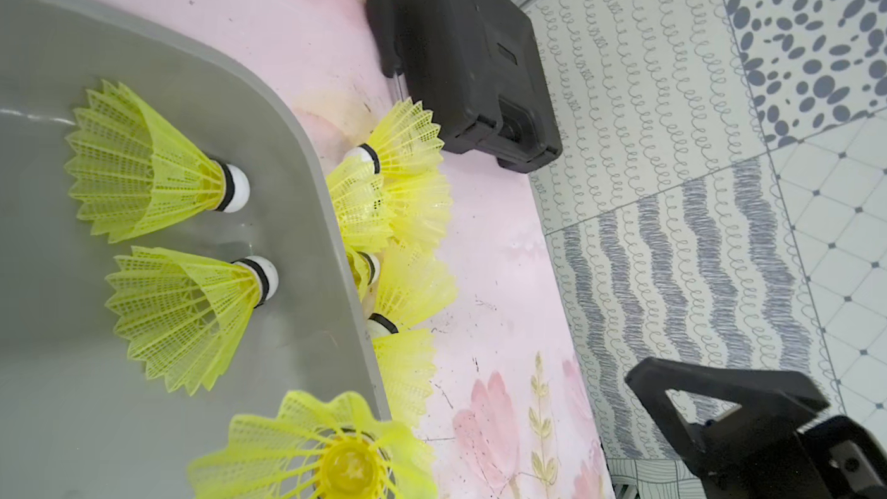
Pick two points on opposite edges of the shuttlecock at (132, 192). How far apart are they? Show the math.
Actual span: about 5.8 cm
Edge pixels: (103, 233), (178, 131)
Span in pixels = sqrt((178 - 103)^2 + (233 - 131)^2) = 127 px
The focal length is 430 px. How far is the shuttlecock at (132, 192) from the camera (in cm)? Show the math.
Depth = focal length * actual span / span in pixels = 430 * 5.8 / 127 = 19.6 cm
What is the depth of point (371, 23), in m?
0.399
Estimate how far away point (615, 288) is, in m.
0.636
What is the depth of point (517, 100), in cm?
47.1
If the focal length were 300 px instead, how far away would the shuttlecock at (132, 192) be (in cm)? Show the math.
Depth = focal length * actual span / span in pixels = 300 * 5.8 / 127 = 13.7 cm
